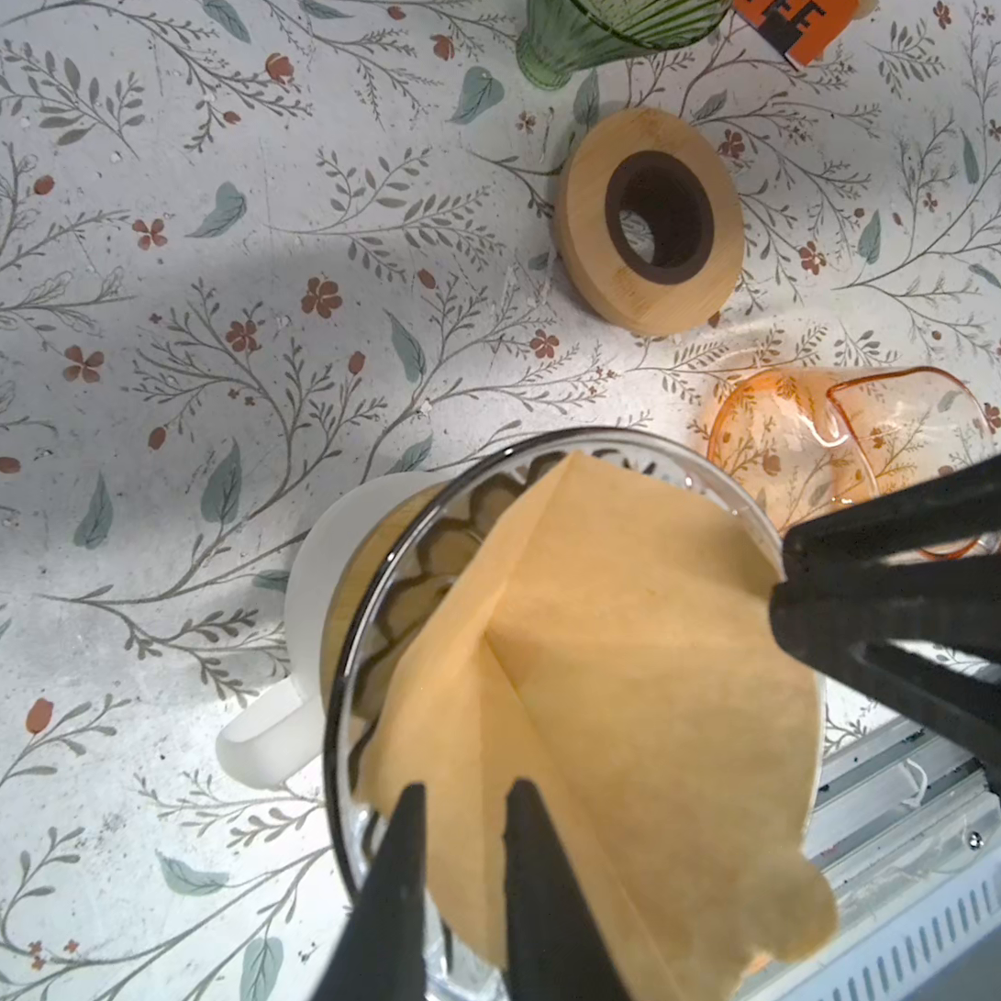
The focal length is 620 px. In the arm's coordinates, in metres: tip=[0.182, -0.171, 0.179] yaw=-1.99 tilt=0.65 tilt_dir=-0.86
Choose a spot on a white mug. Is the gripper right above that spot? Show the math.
White mug: pixel (272, 754)
Going straight down, the gripper lands at: (330, 648)
Gap right in the picture ~ -0.022 m
Gap up in the picture ~ -0.037 m
Picture right, in the arm's axes = (cos(yaw), sin(yaw)) = (cos(-1.99), sin(-1.99)) = (-0.407, -0.913)
Picture up, in the arm's axes = (-sin(yaw), cos(yaw)) = (0.913, -0.407)
Move = gap right * picture right + gap up * picture up = -0.022 * (-0.407, -0.913) + (-0.037) * (0.913, -0.407) = (-0.025, 0.035) m
New position = tip + move = (0.182, -0.171) + (-0.025, 0.035) = (0.157, -0.136) m
Distance to move = sqrt((-0.025)**2 + 0.035**2) = 0.043 m
Lined up (within 0.02 m)? 0.043 >= 0.02, so no
